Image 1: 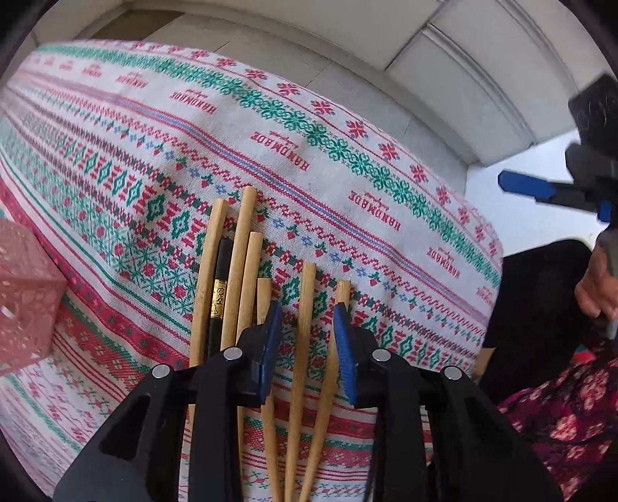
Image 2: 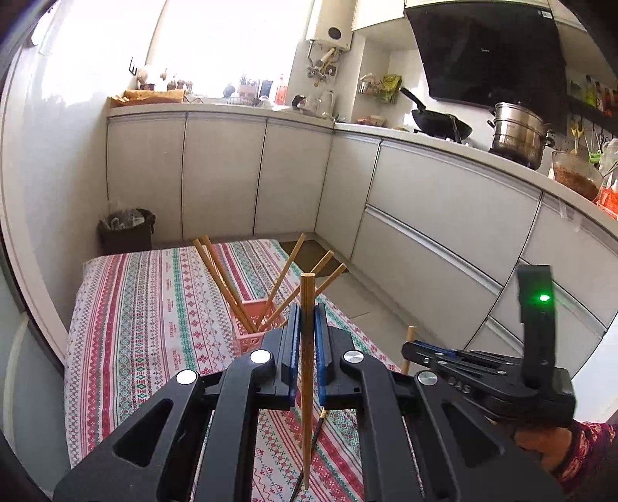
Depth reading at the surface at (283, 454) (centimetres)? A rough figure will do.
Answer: Estimated at 23 cm.
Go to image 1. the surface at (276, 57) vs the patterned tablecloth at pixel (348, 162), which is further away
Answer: That's the surface at (276, 57).
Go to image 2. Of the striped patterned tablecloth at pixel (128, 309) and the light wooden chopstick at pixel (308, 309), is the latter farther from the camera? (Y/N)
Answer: N
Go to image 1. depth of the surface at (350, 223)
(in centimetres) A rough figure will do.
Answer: I'd say 21 cm.
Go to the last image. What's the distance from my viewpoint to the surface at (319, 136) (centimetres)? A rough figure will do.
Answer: 121 cm from the camera.
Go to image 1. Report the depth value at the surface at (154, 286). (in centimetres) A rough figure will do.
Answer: Estimated at 15 cm.
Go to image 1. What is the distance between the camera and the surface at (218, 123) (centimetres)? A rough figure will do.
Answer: Looks like 18 cm.
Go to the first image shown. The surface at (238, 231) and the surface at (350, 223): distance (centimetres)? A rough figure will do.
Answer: Best guess: 10 cm.
